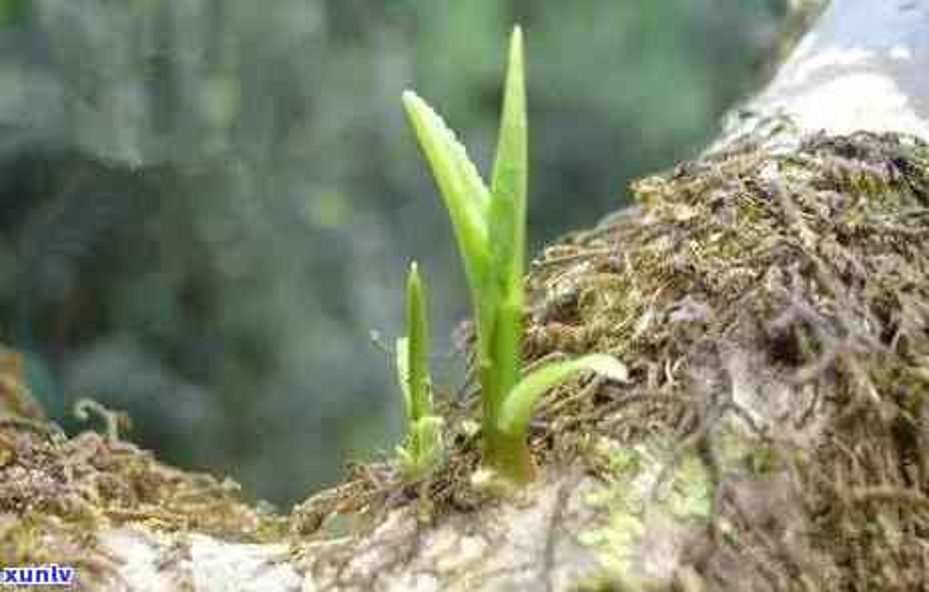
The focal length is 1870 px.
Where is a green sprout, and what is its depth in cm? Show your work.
Location: (496, 269)
Opposite edges: (516, 29), (528, 478)
Span in the image = √((528 − 516)² + (478 − 29)²) = 449 px
True span ≈ 6.3 cm
Distance = focal length × true span / span in the image = 1870 × 6.3 / 449 = 26.2 cm
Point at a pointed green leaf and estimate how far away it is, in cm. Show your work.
Location: (454, 185)
Opposite edges: (410, 91), (478, 291)
Span in the image = √((478 − 410)² + (291 − 91)²) = 211 px
True span ≈ 3.0 cm
Distance = focal length × true span / span in the image = 1870 × 3.0 / 211 = 26.6 cm
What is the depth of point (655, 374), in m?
0.277
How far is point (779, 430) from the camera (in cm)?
26.6
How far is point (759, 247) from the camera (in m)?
0.298
